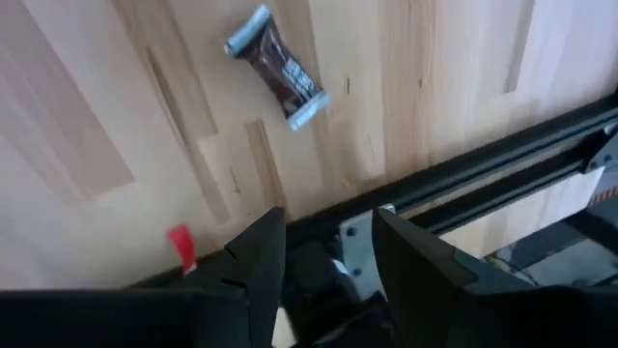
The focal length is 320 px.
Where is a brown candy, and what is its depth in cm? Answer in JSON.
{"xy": [277, 70], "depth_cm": 17.7}
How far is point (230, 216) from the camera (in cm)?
23.6
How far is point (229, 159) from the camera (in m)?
0.212
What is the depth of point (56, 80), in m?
0.157
